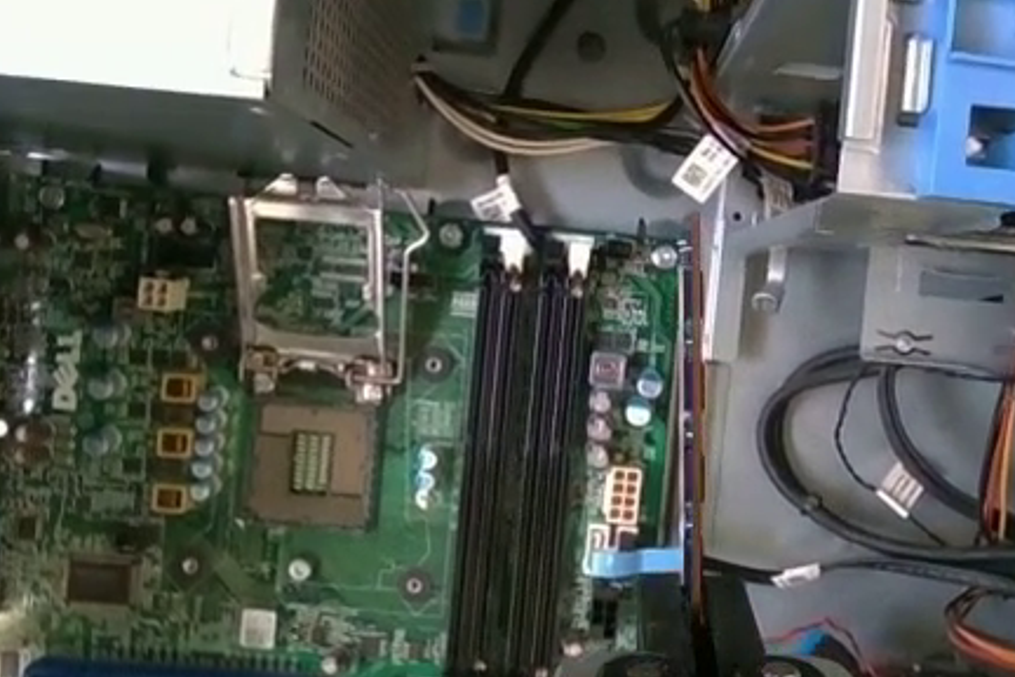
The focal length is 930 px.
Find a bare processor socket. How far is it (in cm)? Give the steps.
Pixel: (316, 445)
Endpoints: (308, 523), (316, 405)
Span in the image = √((316 − 308)² + (523 − 405)²) = 118 px
Real span ≈ 3.9 cm
Depth = focal length × real span / span in the image = 930 × 3.9 / 118 = 30.7 cm
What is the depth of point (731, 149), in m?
0.277
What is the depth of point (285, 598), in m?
0.312
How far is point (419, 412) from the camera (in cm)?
31.2
